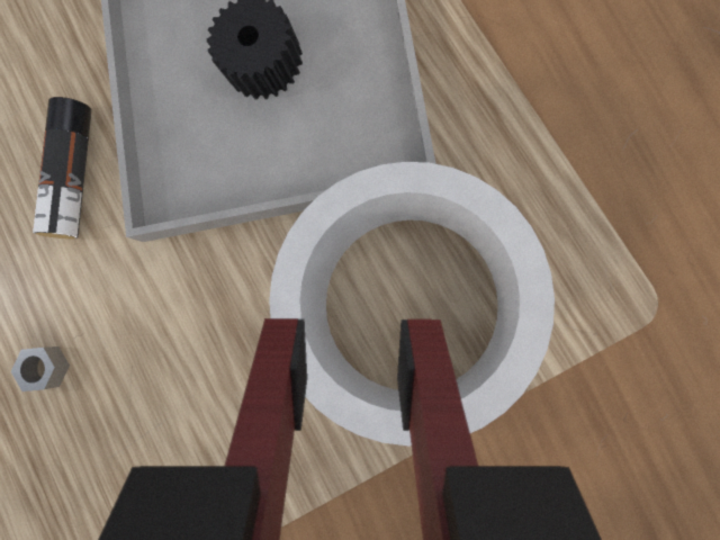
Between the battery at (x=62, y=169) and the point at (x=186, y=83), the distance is 7.0 centimetres.
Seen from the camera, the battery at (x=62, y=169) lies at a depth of 22.6 centimetres.
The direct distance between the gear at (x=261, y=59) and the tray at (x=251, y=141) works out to 3.7 centimetres.
